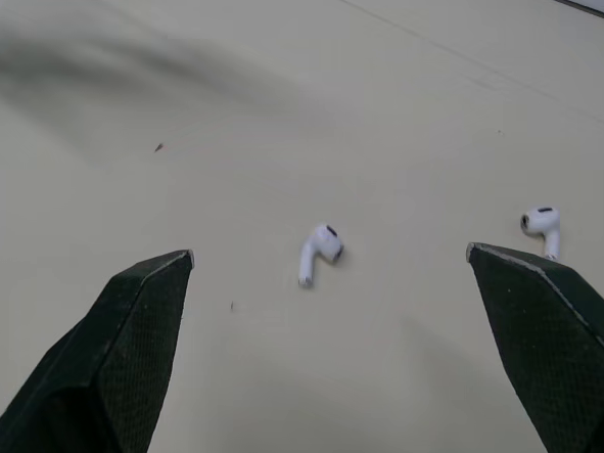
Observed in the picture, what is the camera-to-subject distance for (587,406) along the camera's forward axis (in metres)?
0.062

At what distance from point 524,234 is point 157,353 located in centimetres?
19.8

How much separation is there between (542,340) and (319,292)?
11.7 cm

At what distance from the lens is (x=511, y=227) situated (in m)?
0.212

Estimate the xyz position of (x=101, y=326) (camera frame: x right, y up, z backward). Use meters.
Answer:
(-0.033, -0.016, -0.064)

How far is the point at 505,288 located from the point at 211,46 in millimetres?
292

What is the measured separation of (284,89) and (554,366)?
248 mm

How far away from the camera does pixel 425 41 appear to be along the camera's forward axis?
1.083ft

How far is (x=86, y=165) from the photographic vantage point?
0.227 meters

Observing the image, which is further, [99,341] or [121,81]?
[121,81]

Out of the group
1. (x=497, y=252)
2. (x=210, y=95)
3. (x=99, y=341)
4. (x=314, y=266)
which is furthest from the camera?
(x=210, y=95)

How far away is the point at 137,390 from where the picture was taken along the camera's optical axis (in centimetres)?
6.7

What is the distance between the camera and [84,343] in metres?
0.061

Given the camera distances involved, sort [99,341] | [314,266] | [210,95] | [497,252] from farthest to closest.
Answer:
[210,95]
[314,266]
[497,252]
[99,341]

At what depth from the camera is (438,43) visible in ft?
1.085

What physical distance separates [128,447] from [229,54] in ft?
0.956

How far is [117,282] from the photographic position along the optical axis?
75mm

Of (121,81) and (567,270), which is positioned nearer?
(567,270)

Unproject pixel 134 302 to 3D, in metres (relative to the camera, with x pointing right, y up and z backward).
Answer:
(-0.029, -0.013, -0.069)

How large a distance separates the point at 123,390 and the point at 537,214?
0.218 metres

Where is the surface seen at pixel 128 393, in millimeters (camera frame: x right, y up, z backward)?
(-28, -27, -64)

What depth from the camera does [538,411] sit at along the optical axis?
0.075 metres

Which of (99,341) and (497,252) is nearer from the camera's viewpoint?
(99,341)
